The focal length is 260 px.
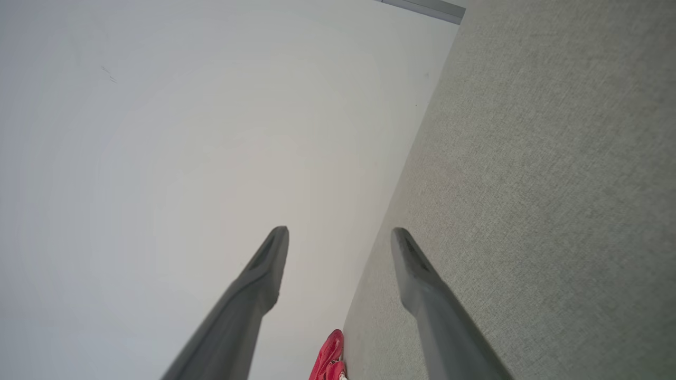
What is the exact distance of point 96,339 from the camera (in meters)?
0.768

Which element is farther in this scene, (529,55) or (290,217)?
(290,217)

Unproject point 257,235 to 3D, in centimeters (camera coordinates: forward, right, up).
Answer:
(73.2, -22.0, -12.7)

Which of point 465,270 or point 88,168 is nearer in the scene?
point 465,270

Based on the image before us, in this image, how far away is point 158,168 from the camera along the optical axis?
24.56 inches

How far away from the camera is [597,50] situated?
5.41 inches

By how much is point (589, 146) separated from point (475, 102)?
0.124 metres

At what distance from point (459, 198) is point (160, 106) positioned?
62.2 centimetres

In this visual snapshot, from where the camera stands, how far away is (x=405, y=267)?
0.086 meters

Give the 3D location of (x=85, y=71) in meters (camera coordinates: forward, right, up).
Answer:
(0.525, -0.528, 0.250)

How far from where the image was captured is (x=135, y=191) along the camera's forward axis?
2.139 ft

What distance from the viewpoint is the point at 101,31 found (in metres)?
0.495

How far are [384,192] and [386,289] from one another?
0.352m

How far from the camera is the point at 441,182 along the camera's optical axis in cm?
27.5

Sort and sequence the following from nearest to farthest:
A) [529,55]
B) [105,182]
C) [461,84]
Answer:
[529,55] < [461,84] < [105,182]

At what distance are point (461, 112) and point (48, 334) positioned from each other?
1218 mm

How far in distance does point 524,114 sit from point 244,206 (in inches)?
25.18

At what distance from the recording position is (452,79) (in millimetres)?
303

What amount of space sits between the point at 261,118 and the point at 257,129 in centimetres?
2.7

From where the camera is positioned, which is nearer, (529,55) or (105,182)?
(529,55)

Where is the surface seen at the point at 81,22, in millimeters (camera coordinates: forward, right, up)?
(486, -507, 332)

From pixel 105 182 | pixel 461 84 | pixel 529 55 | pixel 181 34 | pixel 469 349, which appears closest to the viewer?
pixel 469 349

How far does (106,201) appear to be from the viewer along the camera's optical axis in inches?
25.95
